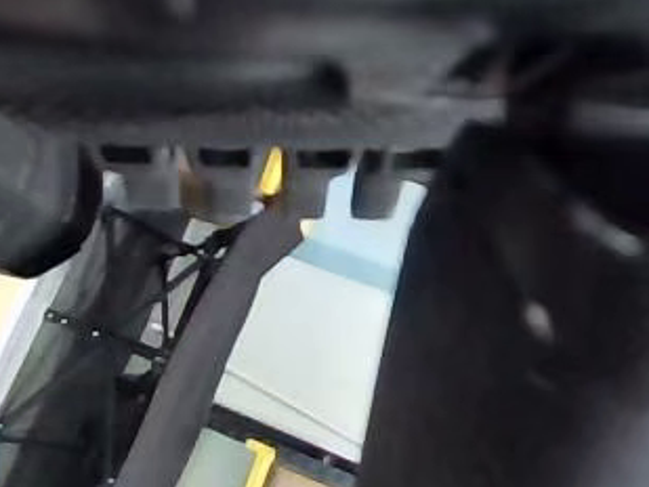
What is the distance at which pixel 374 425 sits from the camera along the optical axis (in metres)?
0.066

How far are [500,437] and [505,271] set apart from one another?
14 millimetres

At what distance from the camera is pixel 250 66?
0.203 feet

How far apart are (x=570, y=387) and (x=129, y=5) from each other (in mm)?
49

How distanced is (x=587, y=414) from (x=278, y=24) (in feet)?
0.137

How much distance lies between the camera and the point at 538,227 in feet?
0.168

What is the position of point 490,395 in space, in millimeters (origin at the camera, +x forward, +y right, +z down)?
(54, 14, 13)

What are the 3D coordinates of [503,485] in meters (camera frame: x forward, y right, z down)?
(0.053, 0.014, 0.020)

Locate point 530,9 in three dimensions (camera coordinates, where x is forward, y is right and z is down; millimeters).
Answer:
(57, 18, -20)

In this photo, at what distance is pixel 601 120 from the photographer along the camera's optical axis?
54mm

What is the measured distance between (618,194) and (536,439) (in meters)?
0.020

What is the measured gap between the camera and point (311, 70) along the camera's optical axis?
2.47 inches

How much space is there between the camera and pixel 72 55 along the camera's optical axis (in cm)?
6.0

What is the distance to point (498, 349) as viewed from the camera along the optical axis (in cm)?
5.3

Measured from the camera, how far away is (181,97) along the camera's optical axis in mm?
66

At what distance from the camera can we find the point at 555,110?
5.6cm
